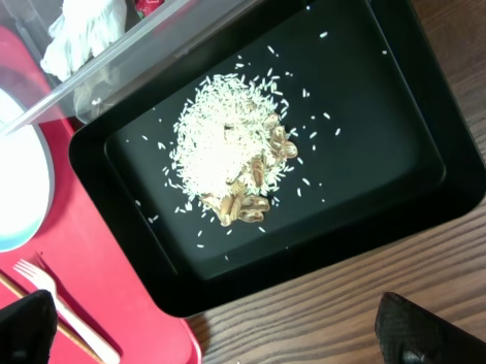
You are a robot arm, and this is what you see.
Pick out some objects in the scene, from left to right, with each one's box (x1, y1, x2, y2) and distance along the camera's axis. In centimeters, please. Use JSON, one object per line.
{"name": "white cloth", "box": [40, 0, 127, 81], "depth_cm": 25.3}
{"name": "white rice pile", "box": [170, 73, 286, 200], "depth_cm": 27.8}
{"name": "brown nut", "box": [219, 196, 234, 218], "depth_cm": 29.1}
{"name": "brown nut", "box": [230, 194, 245, 221], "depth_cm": 28.2}
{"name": "brown nut", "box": [230, 180, 246, 196], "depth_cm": 28.5}
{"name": "brown nut", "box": [239, 211, 264, 223], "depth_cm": 29.4}
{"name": "brown nut", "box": [241, 195, 270, 212], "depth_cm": 29.0}
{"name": "brown nut", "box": [251, 158, 264, 188], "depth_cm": 27.6}
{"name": "brown nut", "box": [264, 113, 280, 130], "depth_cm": 26.9}
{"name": "brown nut", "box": [270, 126, 286, 150], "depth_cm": 27.0}
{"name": "brown nut", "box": [283, 141, 298, 159], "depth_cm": 27.1}

